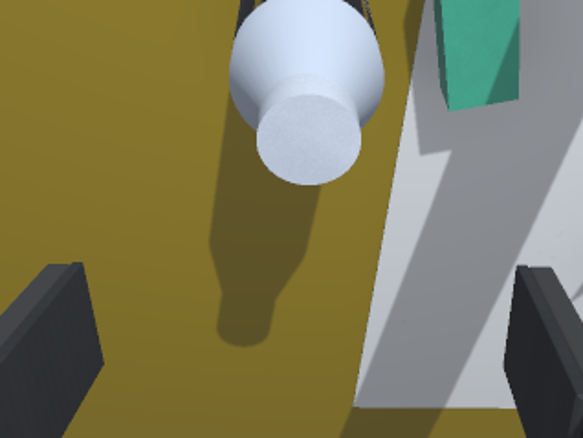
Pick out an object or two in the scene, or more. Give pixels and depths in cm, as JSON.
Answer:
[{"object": "block", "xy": [477, 11], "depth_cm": 26.1}, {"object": "bottle", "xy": [305, 55], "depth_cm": 19.2}]

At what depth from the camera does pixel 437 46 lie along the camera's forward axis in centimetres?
29.4

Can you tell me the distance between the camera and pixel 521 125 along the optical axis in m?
0.319

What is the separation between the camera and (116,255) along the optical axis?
376 millimetres

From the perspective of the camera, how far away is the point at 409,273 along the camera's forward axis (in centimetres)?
38.2

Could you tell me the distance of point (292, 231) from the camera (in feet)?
1.195

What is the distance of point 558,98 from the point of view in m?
0.309

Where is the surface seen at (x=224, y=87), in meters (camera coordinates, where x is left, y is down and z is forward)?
(0.031, -0.062, 0.311)

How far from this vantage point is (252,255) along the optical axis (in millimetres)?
375

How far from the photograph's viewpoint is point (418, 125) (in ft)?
1.050
